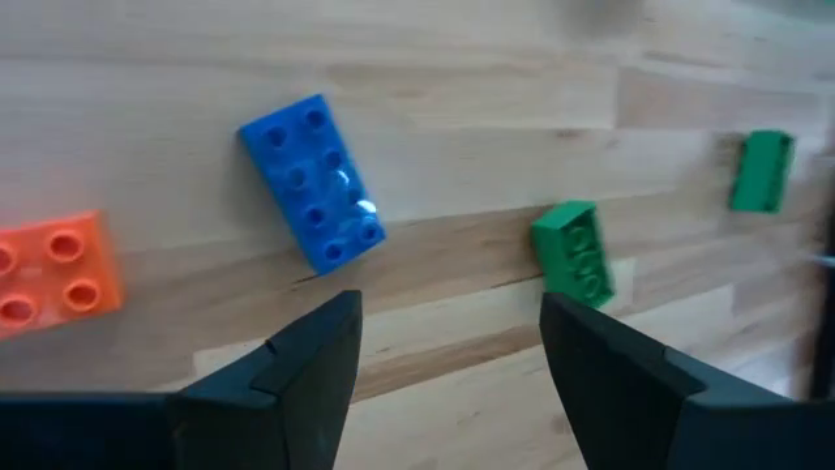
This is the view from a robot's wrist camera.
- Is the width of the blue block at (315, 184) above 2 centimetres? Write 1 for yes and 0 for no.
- 1
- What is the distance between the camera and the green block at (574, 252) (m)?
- It's 0.238 metres away.
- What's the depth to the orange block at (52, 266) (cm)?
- The orange block at (52, 266) sits about 12.8 centimetres away.
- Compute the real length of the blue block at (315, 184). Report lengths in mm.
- Somewhere around 63 millimetres.
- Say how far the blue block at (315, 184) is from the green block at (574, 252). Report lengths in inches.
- Best guess: 5.9 inches.
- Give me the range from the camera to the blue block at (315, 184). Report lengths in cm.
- It's about 16.3 centimetres away.
